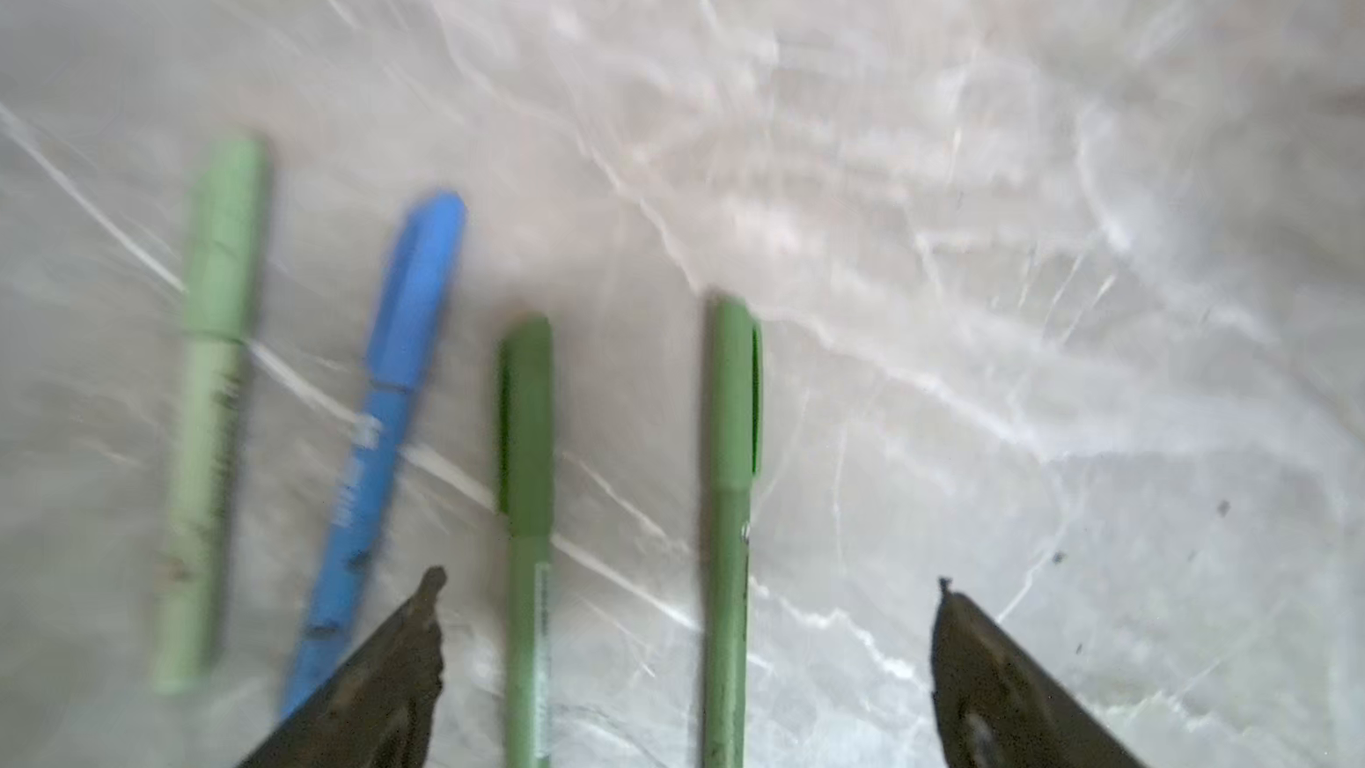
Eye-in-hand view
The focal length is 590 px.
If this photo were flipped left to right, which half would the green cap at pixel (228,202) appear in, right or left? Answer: right
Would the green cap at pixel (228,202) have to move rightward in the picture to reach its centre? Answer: yes
